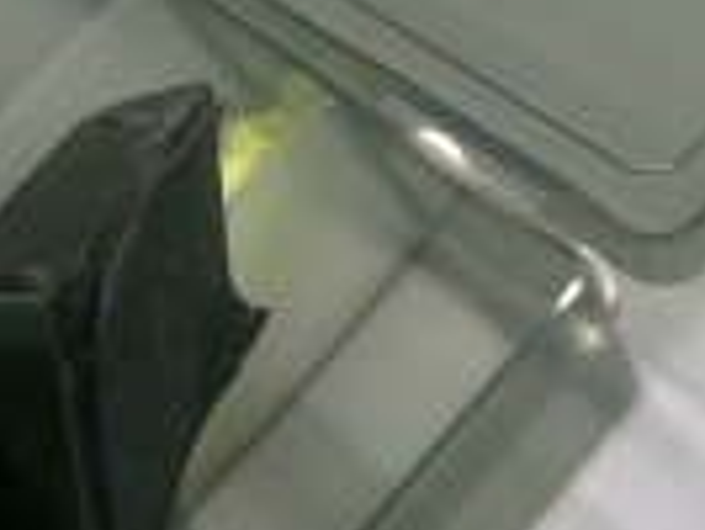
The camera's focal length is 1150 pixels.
What's the z-distance of the spot at (108, 193) from the camera? A rough figure will do. Say it as you would aloud. Eighty-seven millimetres
The spot at (257, 463) vs the spot at (55, 225), which is nearer the lens? The spot at (55, 225)
Check: the spot at (569, 18) nearer than 100 millimetres to camera? No
Which is the more distant of the spot at (60, 98) and the spot at (654, 469)? The spot at (60, 98)
